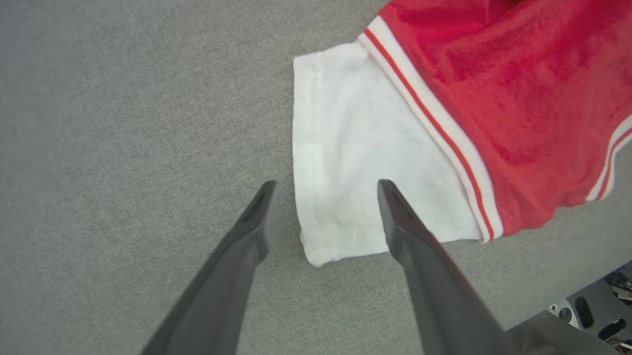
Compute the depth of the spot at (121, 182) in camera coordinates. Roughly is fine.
16 centimetres.

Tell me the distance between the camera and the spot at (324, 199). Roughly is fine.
16 centimetres.

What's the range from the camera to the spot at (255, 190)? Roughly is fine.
16 centimetres.

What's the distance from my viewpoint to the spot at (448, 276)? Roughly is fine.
6 centimetres.

